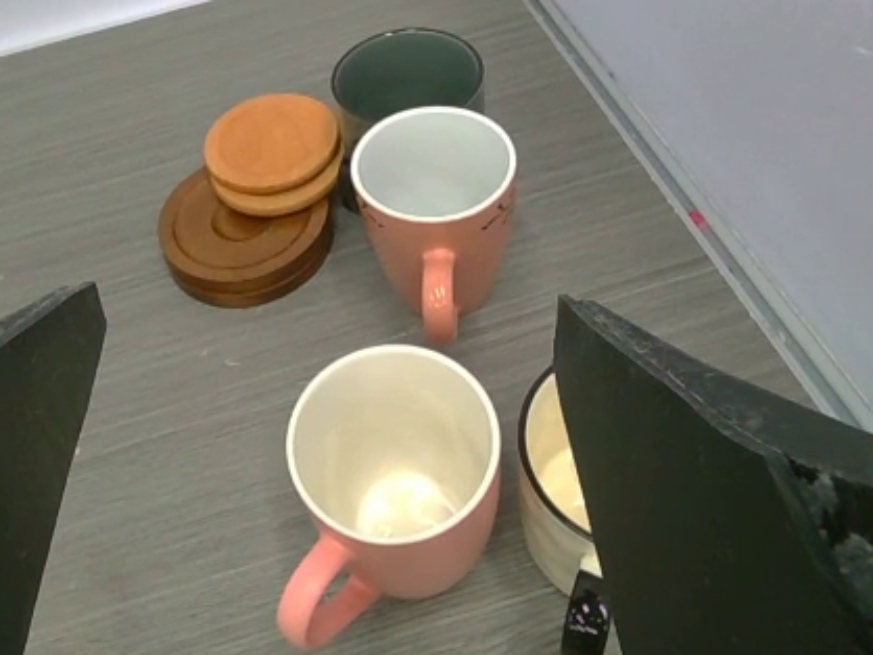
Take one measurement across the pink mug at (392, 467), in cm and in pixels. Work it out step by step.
True span: about 10.1 cm
Edges: (386, 595), (398, 345)
Span in the image = sqrt((398 - 386)^2 + (595 - 345)^2) = 250 px
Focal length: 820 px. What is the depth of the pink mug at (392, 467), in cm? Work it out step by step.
Depth = focal length * true span / span in the image = 820 * 10.1 / 250 = 33.1 cm
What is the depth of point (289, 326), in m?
0.480
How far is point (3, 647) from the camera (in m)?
0.109
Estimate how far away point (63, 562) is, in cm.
40.2
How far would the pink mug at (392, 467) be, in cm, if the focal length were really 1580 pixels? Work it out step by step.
Depth = focal length * true span / span in the image = 1580 * 10.1 / 250 = 63.8 cm
